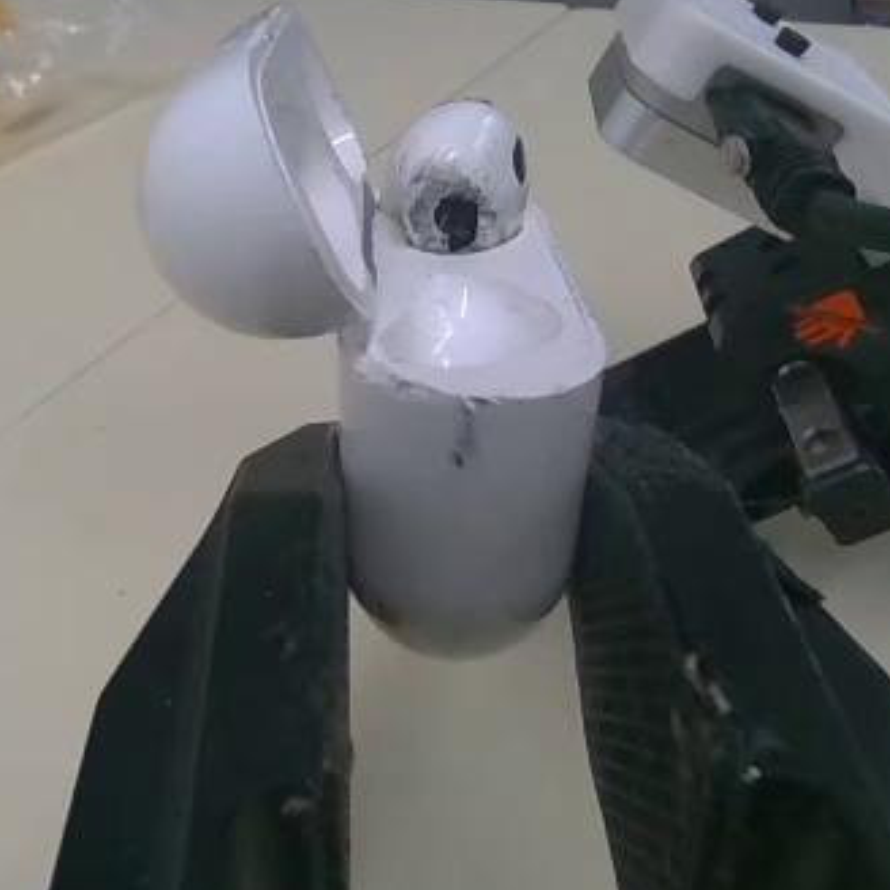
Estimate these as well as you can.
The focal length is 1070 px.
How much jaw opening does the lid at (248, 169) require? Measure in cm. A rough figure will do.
Somewhere near 2cm.
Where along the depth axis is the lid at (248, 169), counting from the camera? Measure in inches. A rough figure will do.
Estimated at 3in.
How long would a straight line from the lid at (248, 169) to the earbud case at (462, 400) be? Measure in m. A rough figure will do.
My estimate is 0.02m.
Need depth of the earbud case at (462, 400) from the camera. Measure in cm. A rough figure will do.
Around 7cm.
